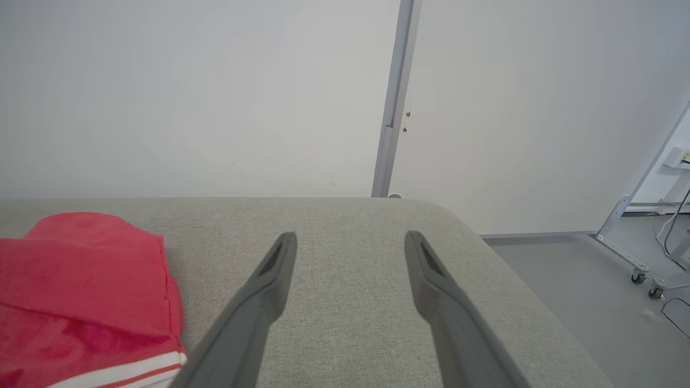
### Less than 100 mm between the lens and the garment at pixel (81, 290)? (yes/no)
No.

### Distance of the white wall at pixel (215, 96) from the lens in millimetres? No need to be exact.
~511 mm.

### What's the z-distance of pixel (152, 306) from the camera in millimetres? No need to be exact.
~196 mm.

### Which one is more in the foreground, pixel (607, 259) or pixel (352, 250)?
Pixel (352, 250).

### How far is pixel (280, 32) from the white wall at pixel (215, 96) in millimetres? No need to be exact.
~172 mm.

### Along the viewing direction, how far away is pixel (75, 169) in millimetres? No need to be exact.
~527 mm.

